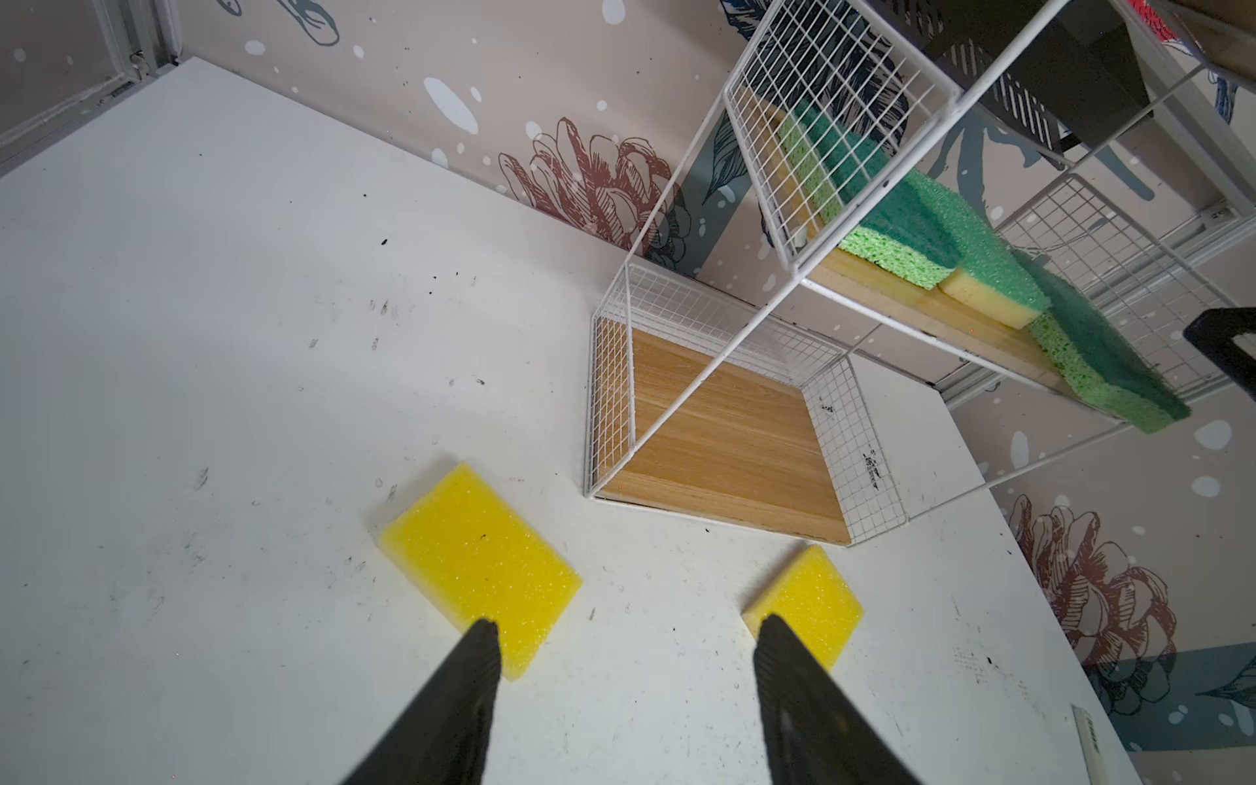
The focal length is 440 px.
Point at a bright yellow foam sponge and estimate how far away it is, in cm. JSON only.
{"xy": [460, 543], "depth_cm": 28.0}
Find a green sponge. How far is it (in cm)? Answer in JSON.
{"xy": [1105, 371], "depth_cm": 25.7}
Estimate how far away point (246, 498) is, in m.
0.26
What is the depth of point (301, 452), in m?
0.29
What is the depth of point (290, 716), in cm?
22.1
